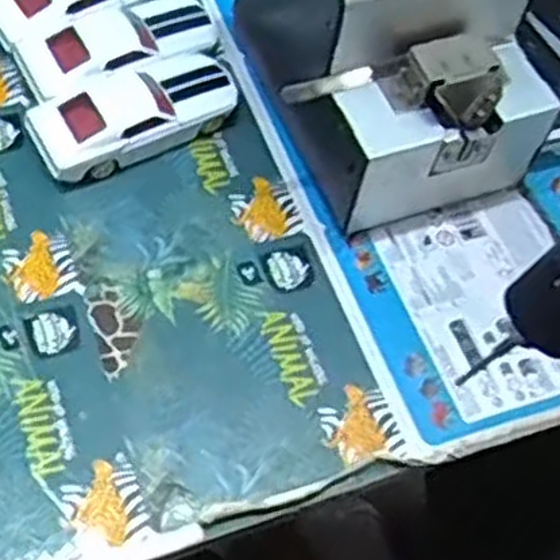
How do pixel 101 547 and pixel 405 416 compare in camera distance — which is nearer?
pixel 101 547

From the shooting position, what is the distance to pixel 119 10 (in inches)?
23.61

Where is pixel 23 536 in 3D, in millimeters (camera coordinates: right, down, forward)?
(-127, 127, 457)

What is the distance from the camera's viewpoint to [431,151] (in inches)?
20.22

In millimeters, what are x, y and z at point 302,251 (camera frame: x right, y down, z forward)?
(13, -17, 557)

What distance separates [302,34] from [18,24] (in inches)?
7.42

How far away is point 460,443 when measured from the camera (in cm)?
50.6

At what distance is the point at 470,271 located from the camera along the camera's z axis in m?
0.56

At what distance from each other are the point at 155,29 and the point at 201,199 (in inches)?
5.13

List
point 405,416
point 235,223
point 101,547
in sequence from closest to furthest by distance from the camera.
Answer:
1. point 101,547
2. point 405,416
3. point 235,223

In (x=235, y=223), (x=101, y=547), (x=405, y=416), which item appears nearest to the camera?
(x=101, y=547)

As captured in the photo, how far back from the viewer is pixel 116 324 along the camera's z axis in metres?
0.52

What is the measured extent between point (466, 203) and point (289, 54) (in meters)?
0.16

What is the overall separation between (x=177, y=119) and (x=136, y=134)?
27mm

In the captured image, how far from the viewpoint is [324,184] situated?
582mm

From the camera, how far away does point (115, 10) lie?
0.60m

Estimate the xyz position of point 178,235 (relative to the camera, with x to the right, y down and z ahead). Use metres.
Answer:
(-0.061, -0.027, 0.550)

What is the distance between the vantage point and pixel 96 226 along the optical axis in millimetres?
554

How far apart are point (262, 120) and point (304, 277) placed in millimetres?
121

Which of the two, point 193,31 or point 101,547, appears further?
point 193,31

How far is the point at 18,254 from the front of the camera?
1.748 ft

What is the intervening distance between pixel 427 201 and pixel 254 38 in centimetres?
17.0

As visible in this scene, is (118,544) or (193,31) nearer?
(118,544)
